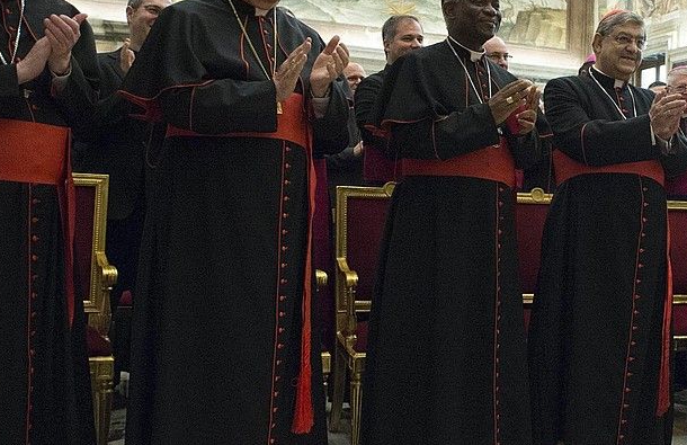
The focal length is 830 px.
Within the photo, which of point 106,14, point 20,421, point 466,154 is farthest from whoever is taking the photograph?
point 106,14

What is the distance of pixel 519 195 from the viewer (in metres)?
4.75

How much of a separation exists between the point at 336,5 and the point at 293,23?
1168 centimetres

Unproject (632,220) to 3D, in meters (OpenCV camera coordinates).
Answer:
(1.32, -0.01, 3.65)

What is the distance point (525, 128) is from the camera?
3.44 metres

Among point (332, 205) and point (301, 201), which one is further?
point (332, 205)

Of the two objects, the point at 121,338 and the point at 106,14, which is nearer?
the point at 121,338

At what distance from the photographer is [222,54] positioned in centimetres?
306

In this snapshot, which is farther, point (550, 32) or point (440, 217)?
point (550, 32)

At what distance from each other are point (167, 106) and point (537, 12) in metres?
13.8

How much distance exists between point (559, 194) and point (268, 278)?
1523 mm

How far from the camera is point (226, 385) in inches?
120

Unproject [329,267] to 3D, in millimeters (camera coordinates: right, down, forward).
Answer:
(-62, 235, 4454)

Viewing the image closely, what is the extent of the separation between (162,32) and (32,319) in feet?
3.54

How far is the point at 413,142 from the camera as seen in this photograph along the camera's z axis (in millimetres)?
3378

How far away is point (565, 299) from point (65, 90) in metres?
2.27

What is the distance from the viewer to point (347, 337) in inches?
154

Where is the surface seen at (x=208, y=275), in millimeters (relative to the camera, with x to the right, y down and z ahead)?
(-466, 185, 3074)

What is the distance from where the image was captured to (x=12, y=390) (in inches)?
111

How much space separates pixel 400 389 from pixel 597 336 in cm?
95

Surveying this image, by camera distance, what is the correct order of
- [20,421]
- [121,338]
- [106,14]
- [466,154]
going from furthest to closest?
[106,14] > [121,338] > [466,154] > [20,421]

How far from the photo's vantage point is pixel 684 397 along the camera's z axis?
17.9ft

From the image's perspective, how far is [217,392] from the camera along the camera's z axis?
3048mm
